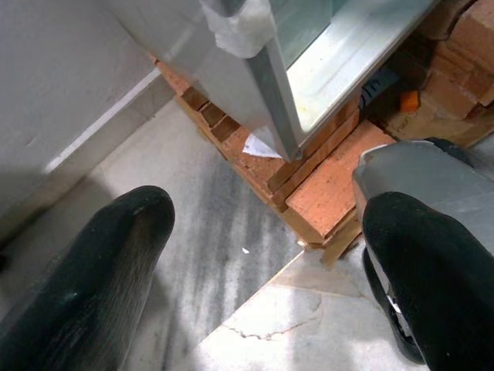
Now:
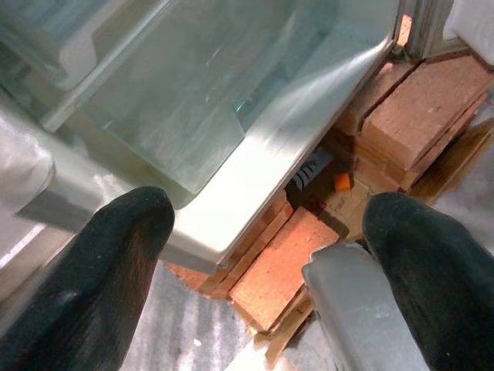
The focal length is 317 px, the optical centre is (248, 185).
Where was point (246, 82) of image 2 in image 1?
out of view
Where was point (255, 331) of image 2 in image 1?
[305, 243]
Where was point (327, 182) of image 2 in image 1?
[390, 102]
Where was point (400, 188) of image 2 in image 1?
[478, 104]
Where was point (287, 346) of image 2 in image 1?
[338, 257]
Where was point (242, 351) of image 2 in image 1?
[292, 260]
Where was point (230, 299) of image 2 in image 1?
[285, 208]
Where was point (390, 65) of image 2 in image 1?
out of view
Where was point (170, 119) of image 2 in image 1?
out of view
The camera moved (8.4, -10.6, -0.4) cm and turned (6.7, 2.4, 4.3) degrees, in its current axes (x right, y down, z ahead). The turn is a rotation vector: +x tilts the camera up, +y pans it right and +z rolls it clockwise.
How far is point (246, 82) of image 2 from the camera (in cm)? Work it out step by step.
Match in image 1: out of view, so can't triangulate
Depth ≈ 40.1 cm
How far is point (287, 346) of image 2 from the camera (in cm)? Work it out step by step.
Match in image 1: (338, 257)
Lens distortion: small
Corrected for the turn = (338, 257) rotated by (-6.7, -2.4, -4.3) degrees = (333, 289)
Shift in y = 289 - 346 = -57 px
Pixels from centre = 289 - 185 = 104 px
Depth = (focal length * move down - pixels from centre * move ahead) / shift = (317 * (-10.6) - 104 * (-0.4)) / (-57) = (-3360.2 - (-41.6)) / (-57) = -3318.6 / (-57) = 58.2 cm
